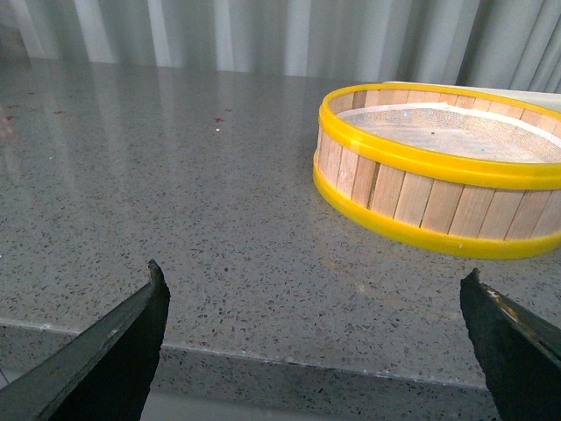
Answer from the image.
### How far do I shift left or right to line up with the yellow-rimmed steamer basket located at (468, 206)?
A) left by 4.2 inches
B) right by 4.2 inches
B

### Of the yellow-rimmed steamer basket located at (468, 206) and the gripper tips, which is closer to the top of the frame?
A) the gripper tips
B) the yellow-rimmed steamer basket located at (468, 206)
B

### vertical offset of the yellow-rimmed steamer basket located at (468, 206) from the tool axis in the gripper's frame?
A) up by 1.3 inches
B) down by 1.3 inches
B

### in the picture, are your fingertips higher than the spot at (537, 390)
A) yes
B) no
A

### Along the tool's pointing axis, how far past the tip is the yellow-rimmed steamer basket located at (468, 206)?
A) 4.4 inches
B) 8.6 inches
A

